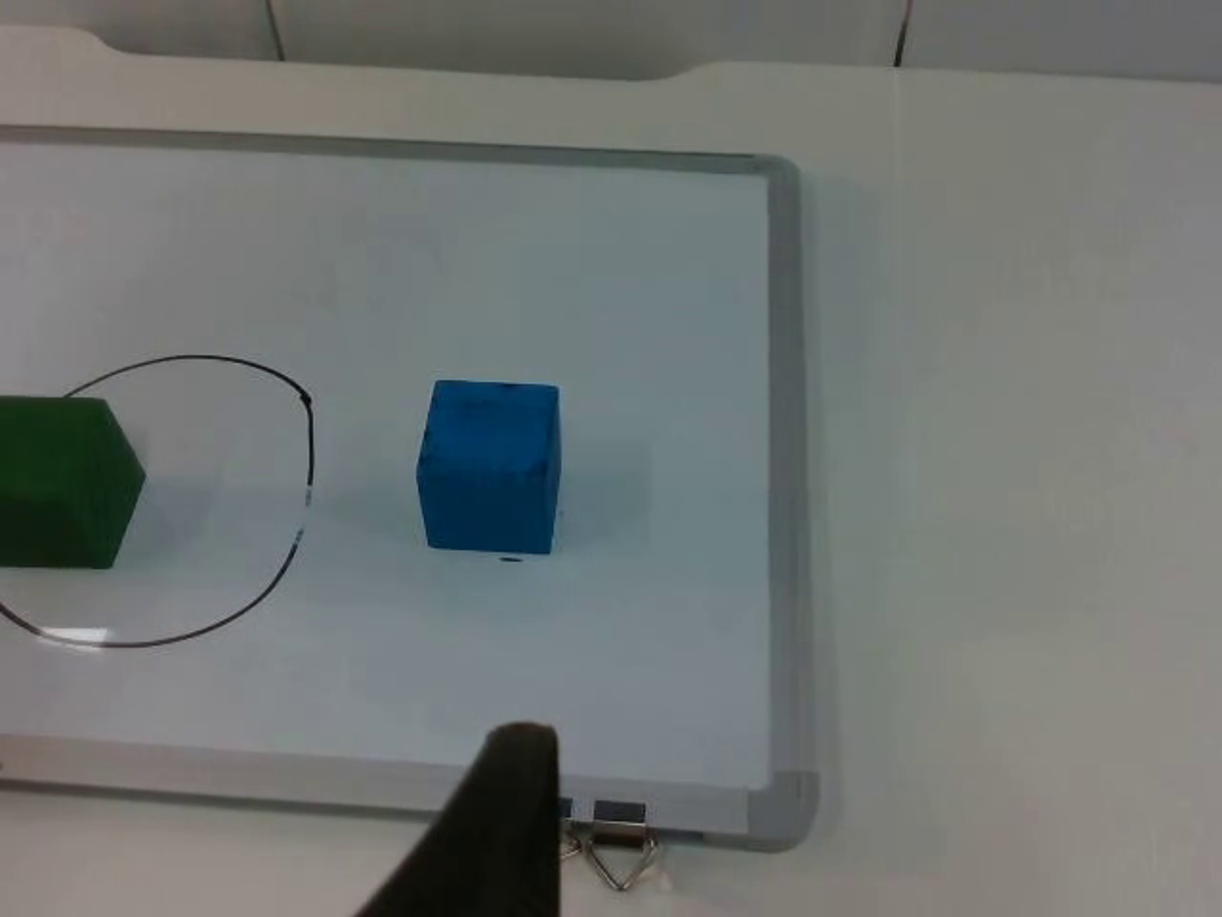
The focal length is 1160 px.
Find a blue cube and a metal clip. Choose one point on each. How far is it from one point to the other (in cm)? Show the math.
Blue cube: at (489, 467), depth ≈ 43.1 cm
Metal clip: at (617, 839), depth ≈ 39.4 cm
Offset in the image plane ≈ 13.5 cm
Depth offset = 43.1 - 39.4 = 3.7 cm
Total distance = √(offset in the image plane² + depth offset²) = √(13.5² + 3.7²) = 14.0 cm
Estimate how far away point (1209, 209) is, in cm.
60.5
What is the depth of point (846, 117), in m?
0.664
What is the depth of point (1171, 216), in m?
0.601
